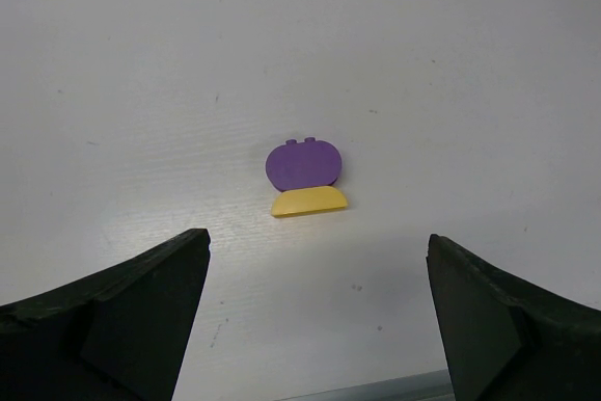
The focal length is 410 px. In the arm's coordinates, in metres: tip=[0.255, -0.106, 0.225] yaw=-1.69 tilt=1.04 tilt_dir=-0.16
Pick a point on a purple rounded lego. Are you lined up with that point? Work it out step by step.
Purple rounded lego: at (309, 163)
Where the gripper would land if it went straight down: (308, 251)
Gap right in the picture: about -0.001 m
Gap up in the picture: about 0.071 m
Picture right, in the arm's axes = (cos(yaw), sin(yaw)) = (cos(-1.69), sin(-1.69)) = (-0.119, -0.993)
Picture up, in the arm's axes = (-sin(yaw), cos(yaw)) = (0.993, -0.119)
Move = gap right * picture right + gap up * picture up = -0.001 * (-0.119, -0.993) + 0.071 * (0.993, -0.119) = (0.071, -0.007) m
Target = tip + move = (0.255, -0.106) + (0.071, -0.007) = (0.326, -0.113) m
Distance to move = sqrt(0.071^2 + (-0.007)^2) = 0.071 m
Lined up (within 0.02 m)? 0.071 >= 0.02, so no
